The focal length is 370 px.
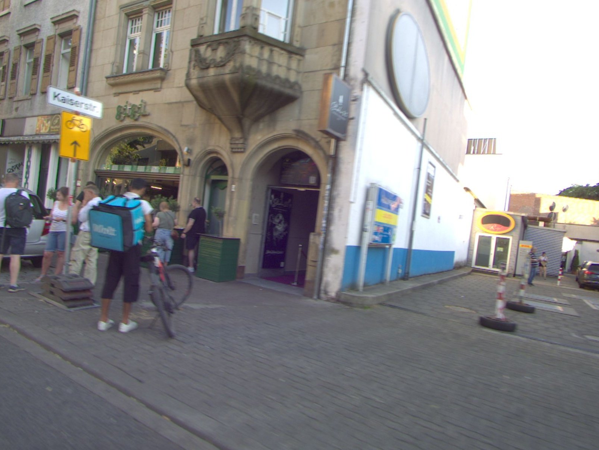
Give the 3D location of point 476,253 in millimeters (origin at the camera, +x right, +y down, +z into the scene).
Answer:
(10880, 1686, 22464)

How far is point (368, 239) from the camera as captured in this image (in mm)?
7759

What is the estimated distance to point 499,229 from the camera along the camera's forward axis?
2173 cm

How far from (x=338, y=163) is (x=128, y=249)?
4627 millimetres

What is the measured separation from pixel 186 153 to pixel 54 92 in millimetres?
4772

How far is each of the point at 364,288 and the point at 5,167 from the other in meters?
15.7

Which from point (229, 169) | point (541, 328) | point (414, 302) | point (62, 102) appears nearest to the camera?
point (62, 102)

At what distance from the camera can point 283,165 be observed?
368 inches

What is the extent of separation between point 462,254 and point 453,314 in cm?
1465

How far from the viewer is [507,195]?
5252 centimetres

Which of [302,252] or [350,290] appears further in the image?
[302,252]

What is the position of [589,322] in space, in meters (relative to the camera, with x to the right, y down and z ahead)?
(6.81, 2.19, 8.50)

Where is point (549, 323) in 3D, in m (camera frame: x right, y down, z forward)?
(5.25, 2.00, 7.61)

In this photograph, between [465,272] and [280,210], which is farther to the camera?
[465,272]

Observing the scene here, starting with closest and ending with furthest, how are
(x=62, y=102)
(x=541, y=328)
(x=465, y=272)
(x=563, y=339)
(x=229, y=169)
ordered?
(x=62, y=102) < (x=563, y=339) < (x=541, y=328) < (x=229, y=169) < (x=465, y=272)

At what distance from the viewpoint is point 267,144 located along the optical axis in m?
8.72

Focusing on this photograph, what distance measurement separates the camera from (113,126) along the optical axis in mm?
11781

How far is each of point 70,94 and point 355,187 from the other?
16.5 ft

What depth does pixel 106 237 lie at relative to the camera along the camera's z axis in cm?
409

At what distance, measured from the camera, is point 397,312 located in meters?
7.06

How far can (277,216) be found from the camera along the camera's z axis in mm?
9843

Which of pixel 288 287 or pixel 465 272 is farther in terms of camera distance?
pixel 465 272

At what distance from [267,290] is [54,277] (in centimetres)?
393
